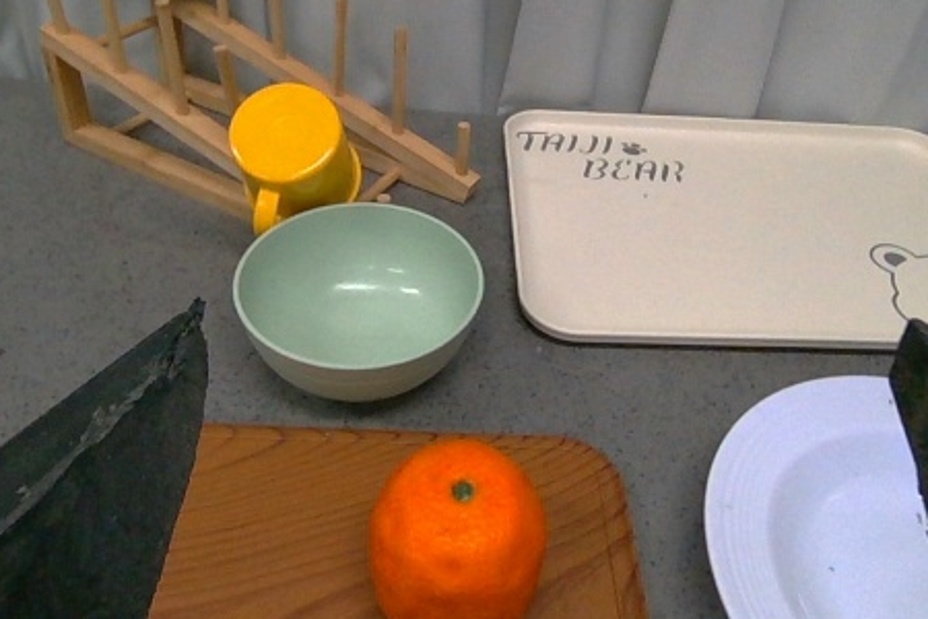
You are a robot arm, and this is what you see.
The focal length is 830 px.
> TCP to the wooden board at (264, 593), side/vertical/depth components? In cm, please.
9.9 cm left, 26.3 cm down and 14.4 cm forward
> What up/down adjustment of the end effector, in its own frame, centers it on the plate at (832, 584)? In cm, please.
28.1 cm down
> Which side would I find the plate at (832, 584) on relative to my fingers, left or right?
right
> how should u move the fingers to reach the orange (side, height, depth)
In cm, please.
1.4 cm left, 20.2 cm down and 12.4 cm forward
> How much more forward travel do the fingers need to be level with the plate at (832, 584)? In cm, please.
about 15.9 cm
